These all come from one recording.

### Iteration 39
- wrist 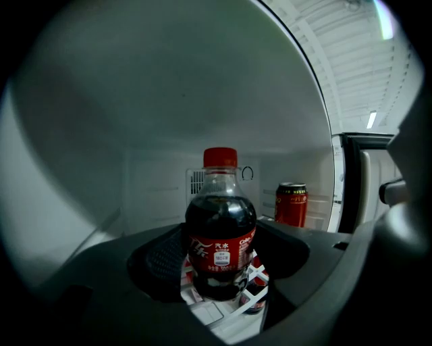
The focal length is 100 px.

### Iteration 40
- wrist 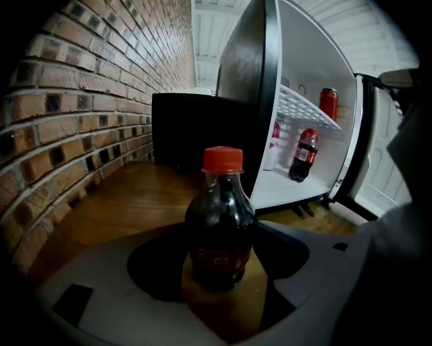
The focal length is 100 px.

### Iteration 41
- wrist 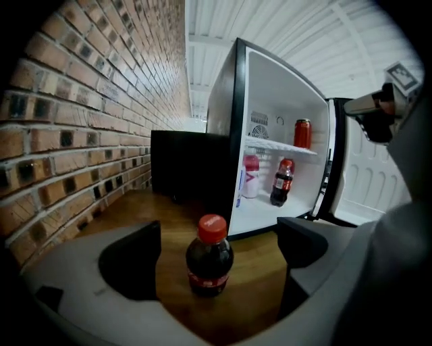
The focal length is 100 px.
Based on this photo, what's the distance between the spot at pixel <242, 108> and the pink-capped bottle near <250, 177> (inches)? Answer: 9.7
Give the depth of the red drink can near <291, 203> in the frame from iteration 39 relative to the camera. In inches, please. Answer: 6.1
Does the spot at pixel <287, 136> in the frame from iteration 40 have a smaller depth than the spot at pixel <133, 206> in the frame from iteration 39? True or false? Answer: False
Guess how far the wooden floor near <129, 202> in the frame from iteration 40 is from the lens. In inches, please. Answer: 7.8
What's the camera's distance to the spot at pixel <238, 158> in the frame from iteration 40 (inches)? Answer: 3.4
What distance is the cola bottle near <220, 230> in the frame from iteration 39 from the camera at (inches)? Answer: 2.2
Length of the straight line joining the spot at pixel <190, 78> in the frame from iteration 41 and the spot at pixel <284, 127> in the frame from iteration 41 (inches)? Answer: 107.0
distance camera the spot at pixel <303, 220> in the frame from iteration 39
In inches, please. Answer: 6.2
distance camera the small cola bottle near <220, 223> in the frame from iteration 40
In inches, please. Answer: 3.2
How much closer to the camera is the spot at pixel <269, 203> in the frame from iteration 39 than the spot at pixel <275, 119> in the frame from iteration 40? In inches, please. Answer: 1.7
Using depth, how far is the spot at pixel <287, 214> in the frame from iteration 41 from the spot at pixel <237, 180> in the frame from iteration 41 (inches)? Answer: 9.8
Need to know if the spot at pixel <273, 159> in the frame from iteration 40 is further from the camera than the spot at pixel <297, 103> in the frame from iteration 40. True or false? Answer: True
